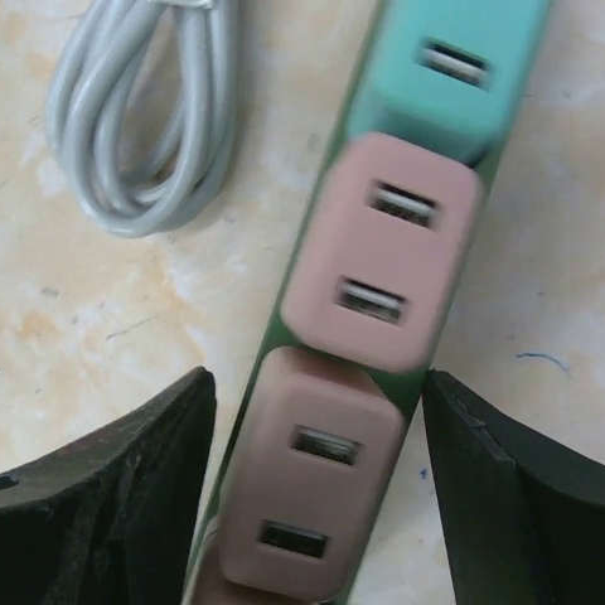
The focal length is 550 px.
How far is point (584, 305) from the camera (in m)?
0.187
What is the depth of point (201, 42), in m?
0.165
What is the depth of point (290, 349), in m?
0.126
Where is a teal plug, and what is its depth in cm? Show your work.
Location: (454, 51)
Opposite edges: (374, 46), (521, 90)
Size in pixels = √((521 - 374)² + (90 - 46)²) = 153 px
Actual size ≈ 3.4 cm
Depth = focal length · actual size / size in pixels = 550 · 3.4 / 153 = 12.2 cm
